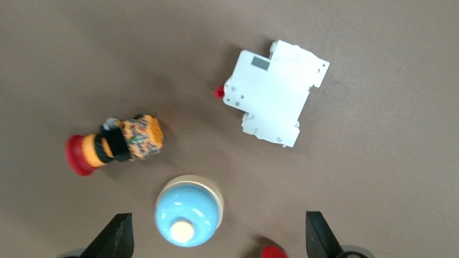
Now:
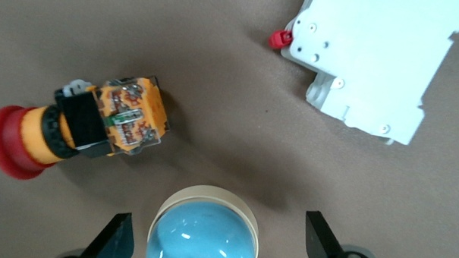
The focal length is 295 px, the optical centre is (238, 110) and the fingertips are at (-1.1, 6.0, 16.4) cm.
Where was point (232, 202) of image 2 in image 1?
[205, 184]
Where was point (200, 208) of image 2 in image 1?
[186, 188]
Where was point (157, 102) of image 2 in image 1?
[156, 128]
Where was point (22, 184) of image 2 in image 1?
[83, 178]
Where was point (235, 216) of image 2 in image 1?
[206, 192]
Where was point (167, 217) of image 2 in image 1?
[166, 193]
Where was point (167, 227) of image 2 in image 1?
[166, 198]
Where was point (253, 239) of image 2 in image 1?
[218, 205]
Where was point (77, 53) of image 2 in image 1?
[107, 100]
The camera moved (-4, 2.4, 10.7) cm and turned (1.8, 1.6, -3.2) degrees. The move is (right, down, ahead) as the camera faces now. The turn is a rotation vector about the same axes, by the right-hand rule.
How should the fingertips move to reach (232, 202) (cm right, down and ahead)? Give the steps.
Same point in image 1: (205, 184)
Lens distortion: small
With the camera's turn undone = (205, 184) rotated by (-1.8, -1.6, 3.2) degrees = (192, 192)
Parallax in x = 192 - 232 = -40 px
Pixels from centre = 192 - 238 = -46 px
Depth = (focal length * move right - pixels from centre * move ahead) / parallax = (295 * (-4) - (-46) * 10.7) / (-40) = (-1180 - (-492.2)) / (-40) = -687.8 / (-40) = 17.2 cm
Right of the camera = (x - centre x) * depth / focal length = (232 - 238) * 17.2 / 295 = -0.3 cm
Down from the camera = (y - centre y) * depth / focal length = (202 - 110) * 17.2 / 295 = 5.4 cm
From the fingertips = (right, down, depth) - fingertips = (-0.3, 5.4, 17.2) - (-1.1, 6.0, 16.4) = (0.8, -0.6, 0.8) cm
Between the fingers? maybe
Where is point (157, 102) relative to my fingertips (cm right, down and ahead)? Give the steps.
Same point in image 1: (156, 128)
Lens distortion: small
With the camera's turn undone = (156, 128) rotated by (-1.8, -1.6, 3.2) degrees = (146, 133)
Parallax in y = 133 - 102 = 31 px
Pixels from centre = 133 - 110 = 23 px
Depth = (focal length * move down - pixels from centre * move ahead) / parallax = (295 * 2.4 - 23 * 10.7) / 31 = (708 - 246.1) / 31 = 461.9 / 31 = 14.9 cm
Right of the camera = (x - centre x) * depth / focal length = (157 - 238) * 14.9 / 295 = -4.1 cm
Down from the camera = (y - centre y) * depth / focal length = (102 - 110) * 14.9 / 295 = -0.4 cm
From the fingertips = (right, down, depth) - fingertips = (-4.1, -0.4, 14.9) - (-1.1, 6.0, 16.4) = (-3.0, -6.4, -1.5) cm
Between the fingers? no
